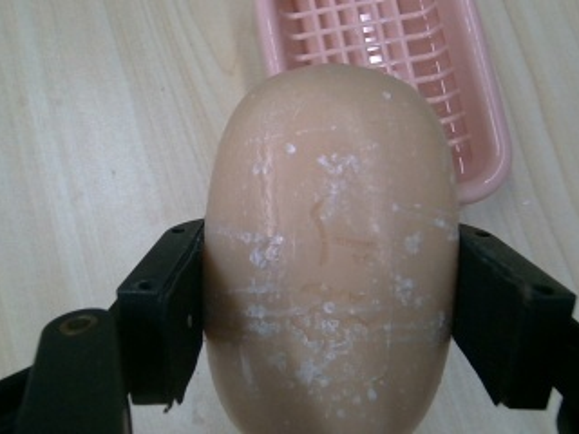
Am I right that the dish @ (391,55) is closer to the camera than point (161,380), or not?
no

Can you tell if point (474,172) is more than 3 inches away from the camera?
yes

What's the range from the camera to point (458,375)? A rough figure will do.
That's 17 centimetres.

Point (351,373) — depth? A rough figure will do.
The camera is 7 centimetres from point (351,373).

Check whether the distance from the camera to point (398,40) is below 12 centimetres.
no

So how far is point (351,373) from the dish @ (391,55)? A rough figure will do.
Close to 15 centimetres.

